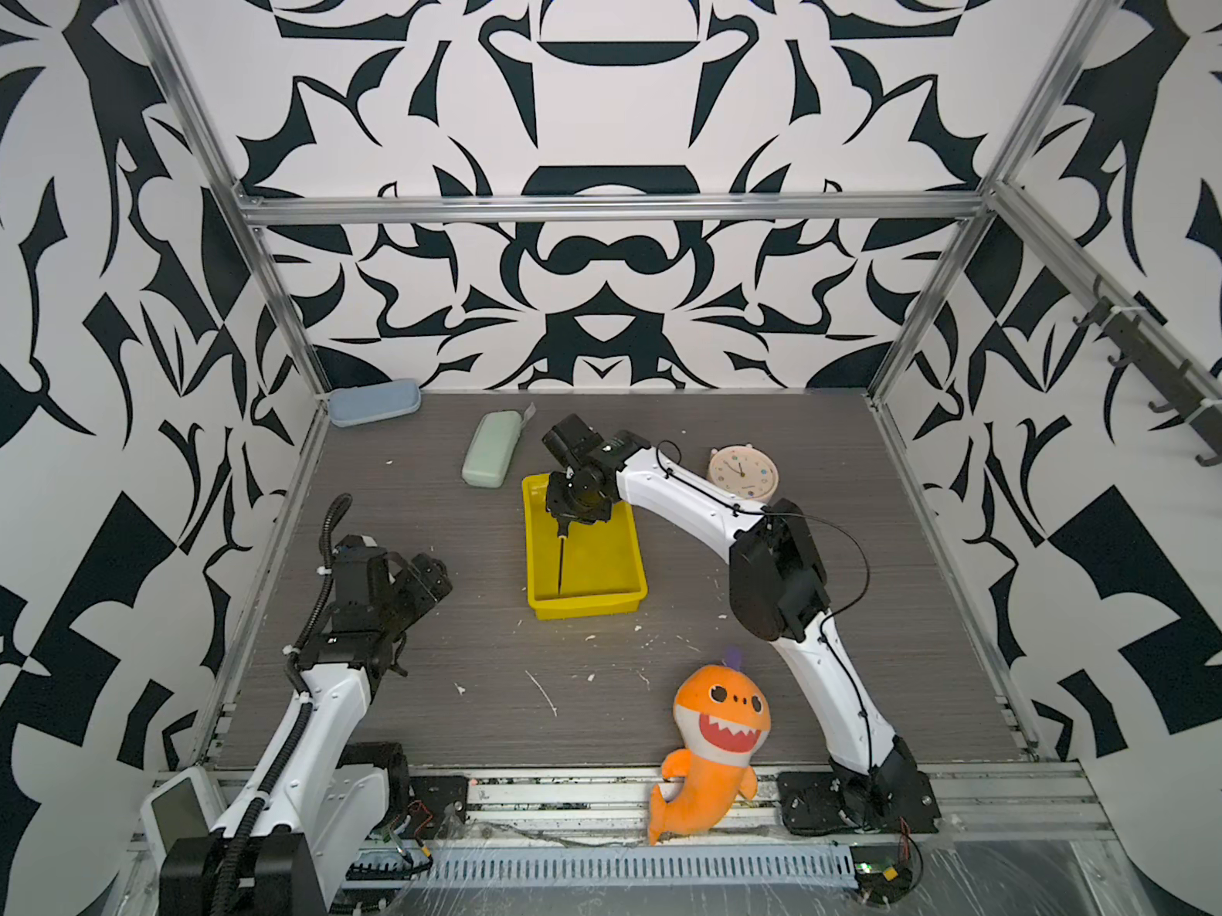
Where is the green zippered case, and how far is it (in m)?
(490, 456), 1.085 m
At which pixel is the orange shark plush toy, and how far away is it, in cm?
(720, 707), 75.1 cm
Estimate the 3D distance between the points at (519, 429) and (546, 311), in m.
0.23
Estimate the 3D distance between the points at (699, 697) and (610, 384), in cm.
68.9
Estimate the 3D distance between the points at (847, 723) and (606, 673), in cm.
34.5
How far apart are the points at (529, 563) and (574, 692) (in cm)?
19.8
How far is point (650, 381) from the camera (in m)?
1.27
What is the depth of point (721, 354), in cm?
121.0
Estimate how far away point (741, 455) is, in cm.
109.8
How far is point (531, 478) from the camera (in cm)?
100.7
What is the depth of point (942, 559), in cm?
104.1
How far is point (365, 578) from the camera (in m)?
0.65
